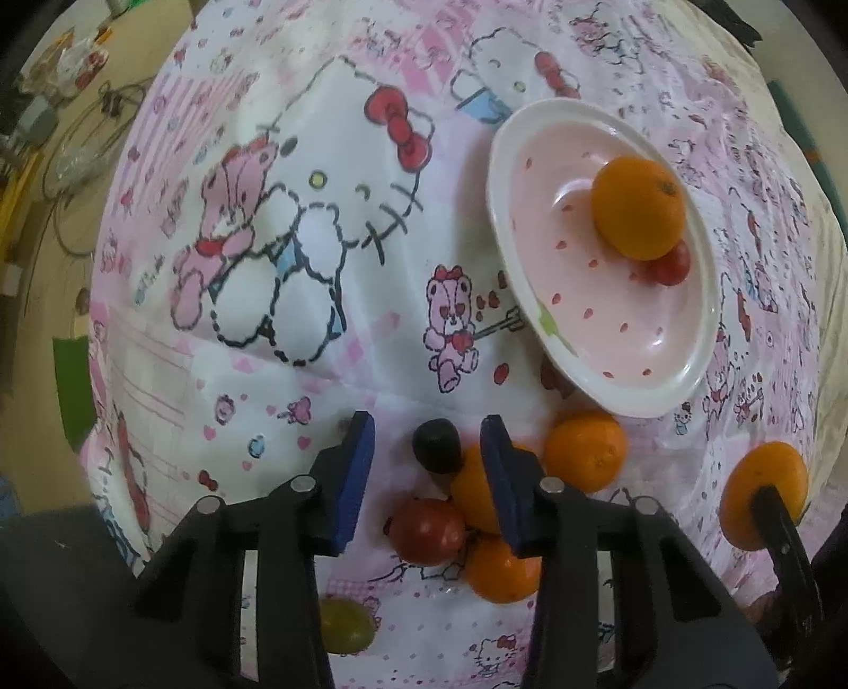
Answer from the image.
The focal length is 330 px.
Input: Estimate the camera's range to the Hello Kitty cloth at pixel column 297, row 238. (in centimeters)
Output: Estimated at 11 cm.
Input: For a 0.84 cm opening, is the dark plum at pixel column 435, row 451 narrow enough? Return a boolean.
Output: False
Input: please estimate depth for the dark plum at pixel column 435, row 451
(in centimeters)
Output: About 12 cm from the camera.
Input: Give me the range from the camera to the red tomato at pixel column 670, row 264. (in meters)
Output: Looks like 0.16 m.
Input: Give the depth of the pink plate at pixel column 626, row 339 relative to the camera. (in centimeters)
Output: It's roughly 17 cm from the lens.
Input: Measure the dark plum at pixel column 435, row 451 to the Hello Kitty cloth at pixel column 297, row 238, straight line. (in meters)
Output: Close to 0.10 m.
